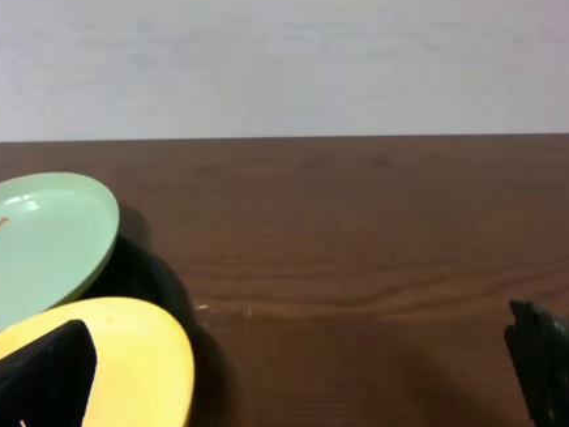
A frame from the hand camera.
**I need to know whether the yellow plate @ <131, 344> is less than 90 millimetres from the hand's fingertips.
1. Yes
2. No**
2

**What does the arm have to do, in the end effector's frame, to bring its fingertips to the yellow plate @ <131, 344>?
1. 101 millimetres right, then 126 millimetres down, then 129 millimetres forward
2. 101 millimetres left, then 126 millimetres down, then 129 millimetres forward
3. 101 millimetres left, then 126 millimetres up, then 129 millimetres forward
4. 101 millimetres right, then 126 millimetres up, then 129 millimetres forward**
2

